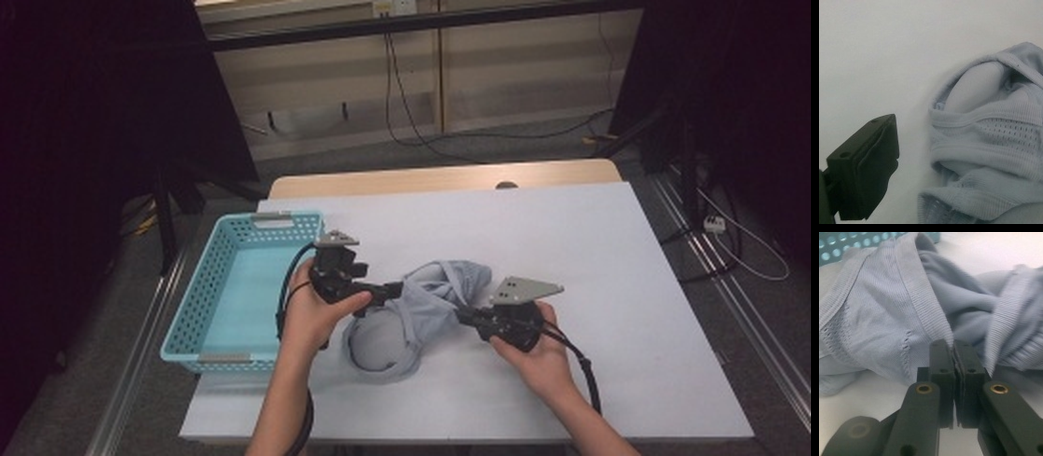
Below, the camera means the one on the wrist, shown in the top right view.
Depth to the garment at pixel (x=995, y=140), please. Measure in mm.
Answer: About 125mm.
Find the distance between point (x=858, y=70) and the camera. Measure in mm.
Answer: About 228mm.
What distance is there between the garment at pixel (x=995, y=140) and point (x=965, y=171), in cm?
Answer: About 3.0cm.
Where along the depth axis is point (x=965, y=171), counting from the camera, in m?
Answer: About 0.134m.
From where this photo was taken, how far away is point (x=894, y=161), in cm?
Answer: About 9.1cm.
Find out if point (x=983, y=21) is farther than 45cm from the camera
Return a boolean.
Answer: False
